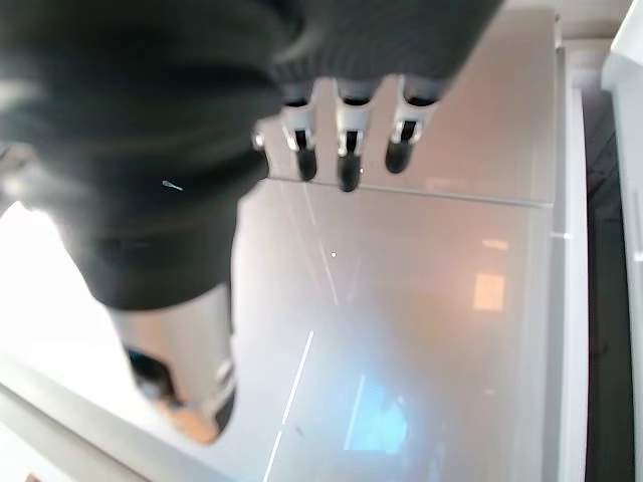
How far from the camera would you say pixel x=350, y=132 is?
Approximately 6.7 inches.

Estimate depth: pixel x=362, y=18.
Approximately 2.6 inches.

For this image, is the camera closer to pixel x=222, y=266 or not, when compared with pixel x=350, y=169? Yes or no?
Yes.

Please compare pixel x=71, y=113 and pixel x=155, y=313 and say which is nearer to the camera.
Pixel x=71, y=113.

